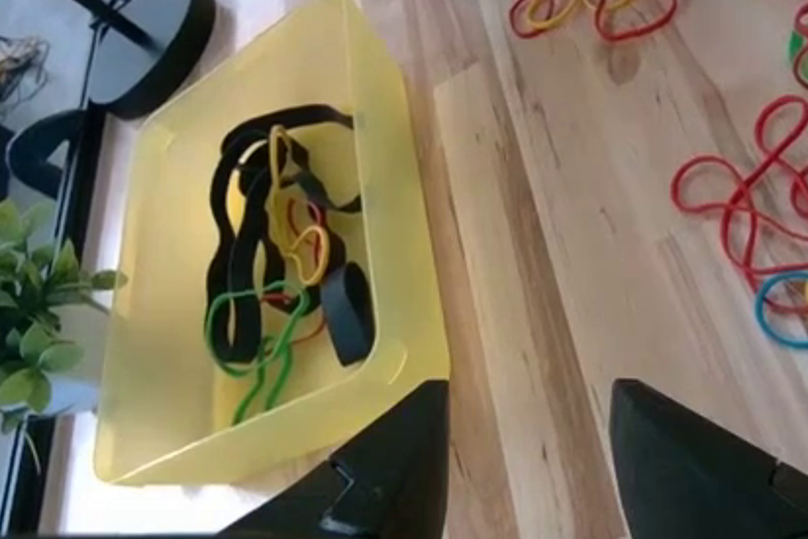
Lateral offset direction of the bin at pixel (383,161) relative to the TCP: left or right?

left

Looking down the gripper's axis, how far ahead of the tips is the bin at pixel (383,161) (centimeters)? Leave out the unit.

23.2

